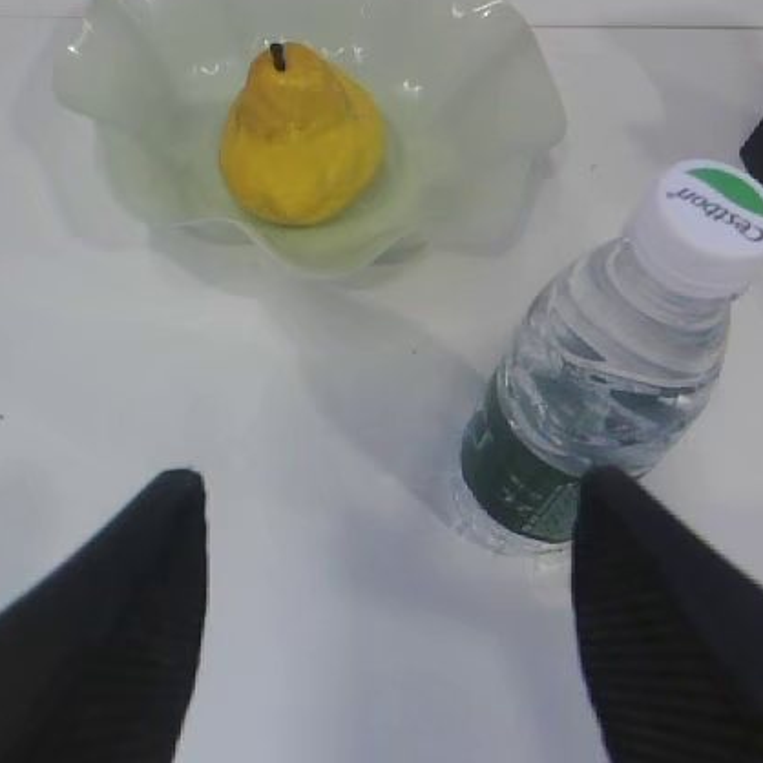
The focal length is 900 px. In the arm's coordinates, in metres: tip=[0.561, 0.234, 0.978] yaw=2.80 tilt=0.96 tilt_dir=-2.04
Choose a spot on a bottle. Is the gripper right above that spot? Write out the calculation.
Bottle: pixel (606, 375)
Where the gripper would land: (269, 757)
Offset right in the picture: about 0.075 m
Offset up in the picture: about 0.081 m
Picture right, in the arm's axes = (cos(yaw), sin(yaw)) = (cos(2.80), sin(2.80)) = (-0.942, 0.335)
Picture up, in the arm's axes = (-sin(yaw), cos(yaw)) = (-0.335, -0.942)
Move = offset right * picture right + offset up * picture up = 0.075 * (-0.942, 0.335) + 0.081 * (-0.335, -0.942) = (-0.098, -0.051) m
Target = tip + move = (0.561, 0.234) + (-0.098, -0.051) = (0.463, 0.183) m
Length of the move = sqrt((-0.098)^2 + (-0.051)^2) = 0.110 m
Lined up (within 0.02 m)? 0.110 >= 0.02, so no
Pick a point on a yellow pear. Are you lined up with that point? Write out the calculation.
Yellow pear: pixel (303, 141)
Where the gripper would land: (269, 757)
Offset right in the picture: about -0.006 m (as if seen from straight overhead; perspective puts the point's pixel right of the landing spot)
Offset up in the picture: about 0.215 m
Picture right, in the arm's axes = (cos(yaw), sin(yaw)) = (cos(2.80), sin(2.80)) = (-0.942, 0.335)
Picture up, in the arm's axes = (-sin(yaw), cos(yaw)) = (-0.335, -0.942)
Move = offset right * picture right + offset up * picture up = -0.006 * (-0.942, 0.335) + 0.215 * (-0.335, -0.942) = (-0.066, -0.205) m
Target = tip + move = (0.561, 0.234) + (-0.066, -0.205) = (0.495, 0.029) m
Length of the move = sqrt((-0.066)^2 + (-0.205)^2) = 0.215 m
Lined up (within 0.02 m)? 0.215 >= 0.02, so no
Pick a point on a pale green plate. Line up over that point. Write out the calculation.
Pale green plate: pixel (177, 22)
Where the gripper would land: (269, 757)
Offset right in the picture: about -0.068 m
Offset up in the picture: about 0.309 m
Picture right, in the arm's axes = (cos(yaw), sin(yaw)) = (cos(2.80), sin(2.80)) = (-0.942, 0.335)
Picture up, in the arm's axes = (-sin(yaw), cos(yaw)) = (-0.335, -0.942)
Move = offset right * picture right + offset up * picture up = -0.068 * (-0.942, 0.335) + 0.309 * (-0.335, -0.942) = (-0.039, -0.314) m
Target = tip + move = (0.561, 0.234) + (-0.039, -0.314) = (0.522, -0.080) m
Length of the move = sqrt((-0.039)^2 + (-0.314)^2) = 0.316 m
Lined up to begin with (within 0.02 m)? 0.316 >= 0.02, so no
